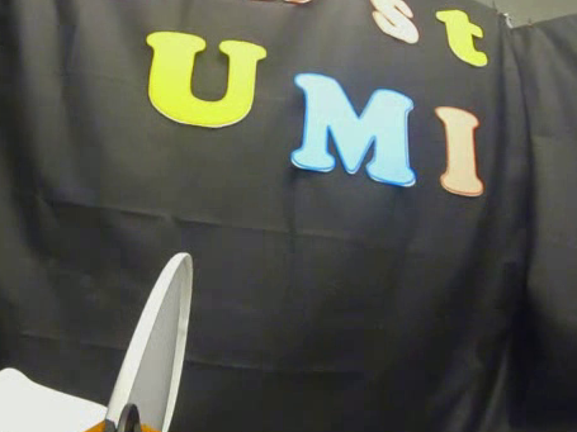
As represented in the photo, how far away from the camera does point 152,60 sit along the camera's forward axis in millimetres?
1065

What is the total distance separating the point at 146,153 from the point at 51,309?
0.52 meters

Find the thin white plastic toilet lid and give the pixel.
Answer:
(157, 345)

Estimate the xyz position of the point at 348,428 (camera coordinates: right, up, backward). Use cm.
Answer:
(22.8, -68.2, -106.9)

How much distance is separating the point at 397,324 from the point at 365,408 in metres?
0.29

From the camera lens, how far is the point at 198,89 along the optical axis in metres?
1.08

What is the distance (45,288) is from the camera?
885 mm

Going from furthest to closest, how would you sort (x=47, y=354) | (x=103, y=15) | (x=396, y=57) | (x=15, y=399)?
(x=396, y=57)
(x=103, y=15)
(x=47, y=354)
(x=15, y=399)

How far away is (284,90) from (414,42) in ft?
1.84

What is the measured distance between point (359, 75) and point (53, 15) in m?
0.93

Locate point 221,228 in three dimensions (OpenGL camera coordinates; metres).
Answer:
(-0.164, -0.036, -1.014)

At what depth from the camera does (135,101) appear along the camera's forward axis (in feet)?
3.35

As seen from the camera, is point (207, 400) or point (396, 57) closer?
point (207, 400)

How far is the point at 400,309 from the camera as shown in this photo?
3.634 feet

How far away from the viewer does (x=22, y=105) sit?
2.932 ft

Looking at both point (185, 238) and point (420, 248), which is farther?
point (420, 248)

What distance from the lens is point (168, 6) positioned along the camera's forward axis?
3.673 feet

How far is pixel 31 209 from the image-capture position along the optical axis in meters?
0.89
